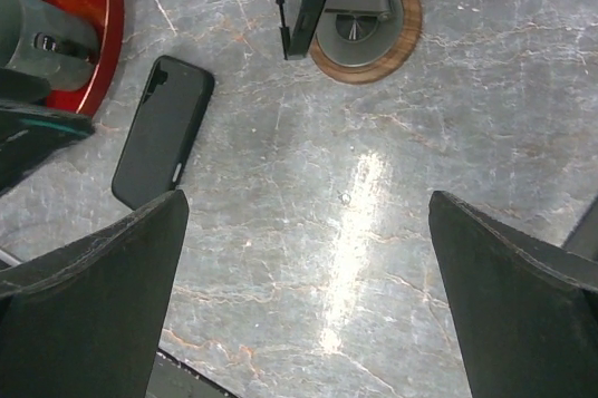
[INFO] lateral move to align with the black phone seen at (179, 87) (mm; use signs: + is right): -121
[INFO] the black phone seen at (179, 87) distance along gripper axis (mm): 223
